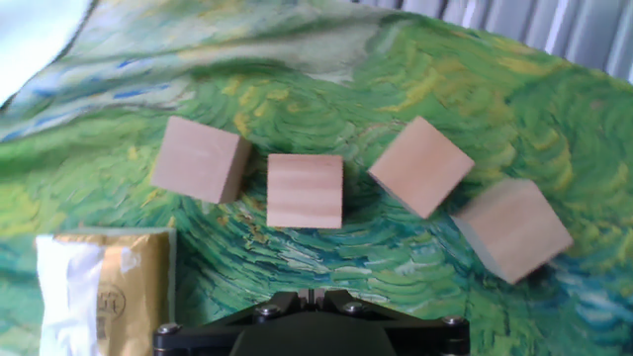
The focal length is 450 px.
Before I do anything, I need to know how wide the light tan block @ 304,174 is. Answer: ~2.3 in.
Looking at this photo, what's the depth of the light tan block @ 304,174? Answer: ~14.1 in.
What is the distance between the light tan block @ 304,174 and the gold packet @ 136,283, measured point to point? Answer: ~6.3 in.
